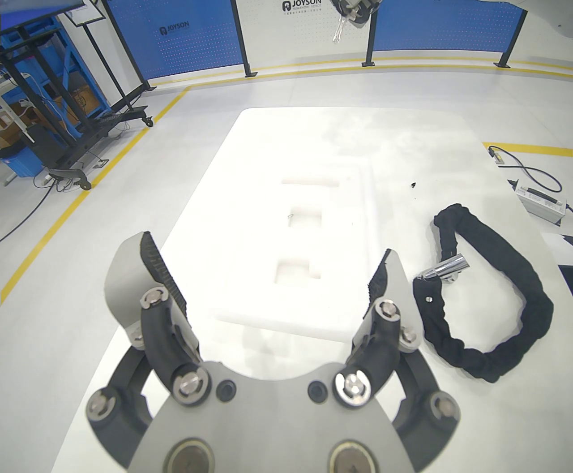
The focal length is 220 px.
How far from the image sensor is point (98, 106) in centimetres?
232.8

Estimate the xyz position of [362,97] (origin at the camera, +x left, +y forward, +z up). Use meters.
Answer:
(-0.813, 1.921, 1.310)

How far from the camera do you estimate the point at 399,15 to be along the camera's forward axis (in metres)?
2.029

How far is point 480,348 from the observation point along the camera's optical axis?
21.8 cm

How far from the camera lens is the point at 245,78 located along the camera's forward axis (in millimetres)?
2633

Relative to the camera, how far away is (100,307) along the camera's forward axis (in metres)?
0.991

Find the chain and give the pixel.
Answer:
[510,263]

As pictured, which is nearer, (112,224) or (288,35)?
(112,224)

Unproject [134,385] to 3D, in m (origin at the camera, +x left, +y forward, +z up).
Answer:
(0.050, 0.073, -0.052)

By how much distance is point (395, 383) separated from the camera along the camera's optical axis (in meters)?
0.203

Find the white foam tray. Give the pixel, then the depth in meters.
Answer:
(250, 215), 0.328 meters

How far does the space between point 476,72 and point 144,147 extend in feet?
11.448

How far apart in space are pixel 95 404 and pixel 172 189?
1583 mm

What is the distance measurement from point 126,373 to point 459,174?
0.548 meters

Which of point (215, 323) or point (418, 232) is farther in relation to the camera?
point (418, 232)

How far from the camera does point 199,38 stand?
2.426 metres

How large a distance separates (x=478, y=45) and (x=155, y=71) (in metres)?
4.002

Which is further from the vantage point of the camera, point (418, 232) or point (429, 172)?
point (429, 172)

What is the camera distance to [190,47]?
8.287 feet
